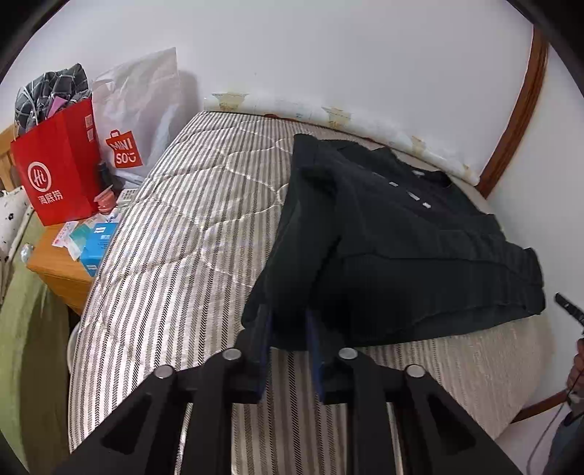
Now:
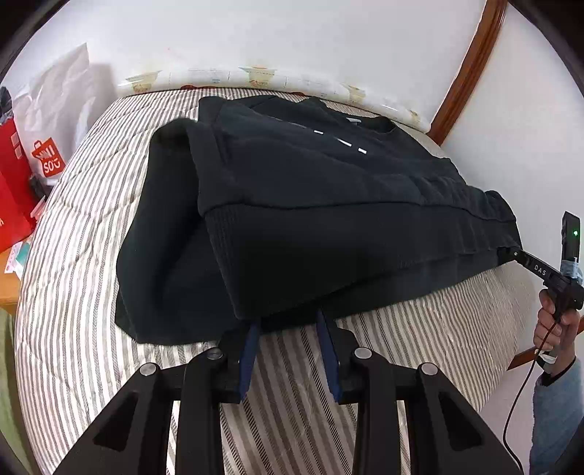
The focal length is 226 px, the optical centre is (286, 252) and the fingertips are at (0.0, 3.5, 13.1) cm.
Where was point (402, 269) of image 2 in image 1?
[455, 312]
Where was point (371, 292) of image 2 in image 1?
[433, 325]
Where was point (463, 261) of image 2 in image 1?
[498, 310]
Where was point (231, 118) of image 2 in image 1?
[333, 163]
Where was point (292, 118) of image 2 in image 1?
[371, 167]
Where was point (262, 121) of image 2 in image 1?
[354, 169]
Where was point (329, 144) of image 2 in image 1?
[402, 197]
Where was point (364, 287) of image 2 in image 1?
[426, 323]
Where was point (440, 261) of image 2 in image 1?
[482, 308]
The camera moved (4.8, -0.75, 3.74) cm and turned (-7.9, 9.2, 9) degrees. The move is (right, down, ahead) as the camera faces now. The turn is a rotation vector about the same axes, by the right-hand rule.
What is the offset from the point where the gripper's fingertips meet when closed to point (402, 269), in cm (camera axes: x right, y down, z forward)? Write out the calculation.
In image 1: (455, 312)
Lens distortion: too large to triangulate
Depth ≈ 16.5 cm
Right of the camera ≈ 9.3 cm
Down from the camera ≈ 1.4 cm
Offset = (right, down, depth) - fingertips = (9.3, 1.4, 16.5) - (0.0, 3.5, 13.1) = (9.3, -2.1, 3.4) cm
Between the fingers? no
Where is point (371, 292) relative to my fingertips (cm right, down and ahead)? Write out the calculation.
In image 1: (433, 325)
Lens distortion: too large to triangulate
Depth ≈ 15.3 cm
Right of the camera ≈ 6.0 cm
Down from the camera ≈ 2.9 cm
Offset = (right, down, depth) - fingertips = (6.0, 2.9, 15.3) - (0.0, 3.5, 13.1) = (6.0, -0.6, 2.2) cm
Between the fingers? no
